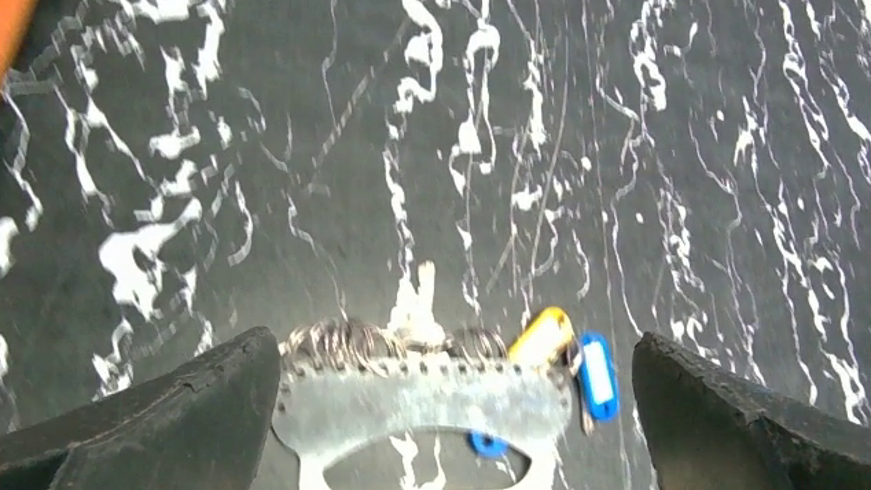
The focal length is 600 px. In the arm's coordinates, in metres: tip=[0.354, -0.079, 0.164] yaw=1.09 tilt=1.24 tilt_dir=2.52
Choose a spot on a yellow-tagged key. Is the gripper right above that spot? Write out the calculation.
Yellow-tagged key: pixel (544, 339)
Spot straight below the gripper: (337, 402)
Error right in the image: about 0.108 m
Error up in the image: about 0.037 m
Image right, in the arm's axes = (cos(yaw), sin(yaw)) = (cos(1.09), sin(1.09)) = (0.462, 0.887)
Image up, in the arm's axes = (-sin(yaw), cos(yaw)) = (-0.887, 0.462)
Move = error right * image right + error up * image up = 0.108 * (0.462, 0.887) + 0.037 * (-0.887, 0.462) = (0.017, 0.113) m
Goal = tip + move = (0.354, -0.079) + (0.017, 0.113) = (0.371, 0.034) m
Distance to move = sqrt(0.017^2 + 0.113^2) = 0.114 m
Lined up (within 0.02 m)? 0.114 >= 0.02, so no
